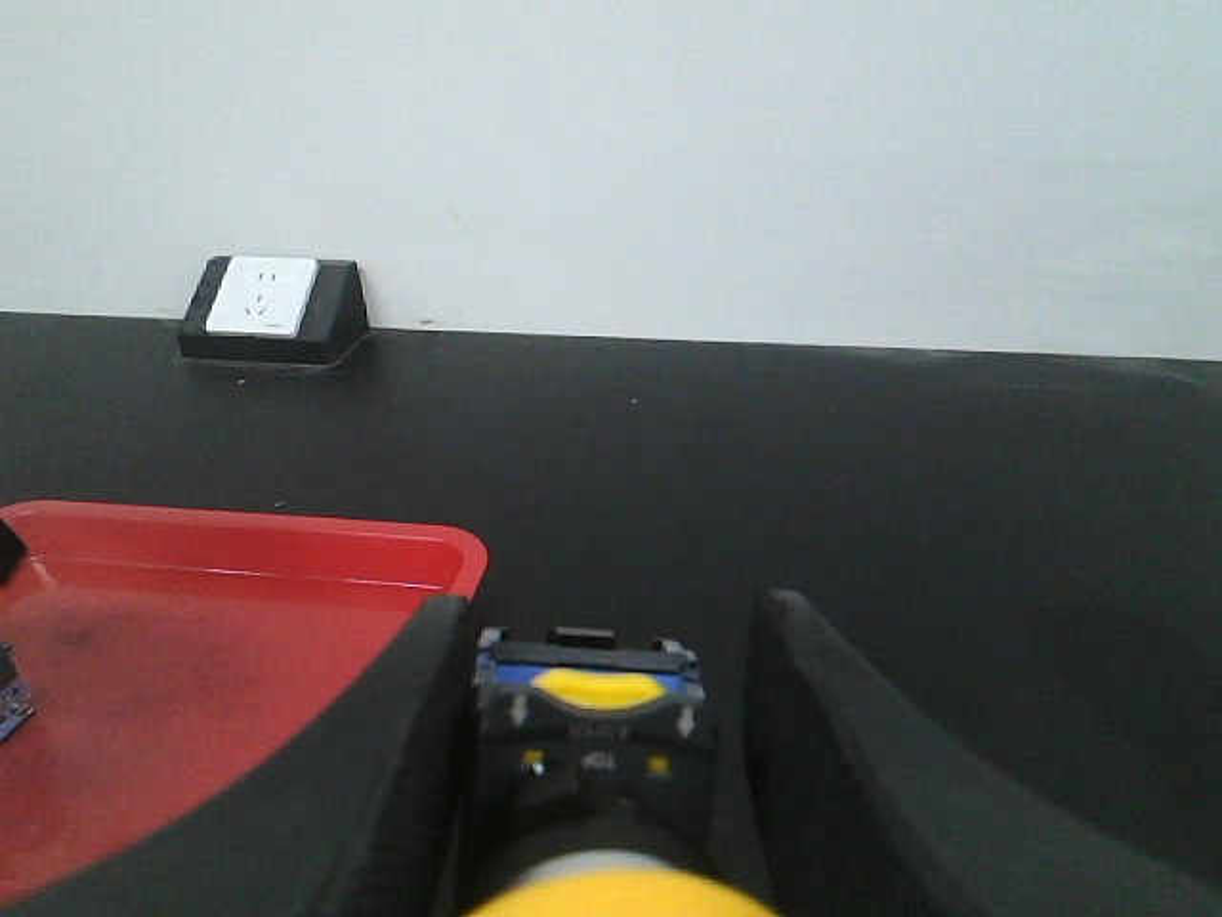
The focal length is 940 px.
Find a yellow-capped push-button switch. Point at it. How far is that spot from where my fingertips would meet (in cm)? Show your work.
Where the fingertips would meet: at (612, 663), depth: about 12.0 cm
Yellow-capped push-button switch: at (583, 688), depth: about 9.2 cm
Forward = object depth - fingertip depth = 9.2 - 12.0 = -2.8 cm
Right of the fingertips: about -0.3 cm
Down from the fingertips: about -0.5 cm
Total distance = sqrt(forward^2 + right^2 + down^2) = sqrt((-2.8)^2 + (-0.3)^2 + (-0.5)^2) = 2.9 cm
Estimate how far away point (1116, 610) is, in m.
0.530
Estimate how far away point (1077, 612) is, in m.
0.529
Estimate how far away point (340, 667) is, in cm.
50.4
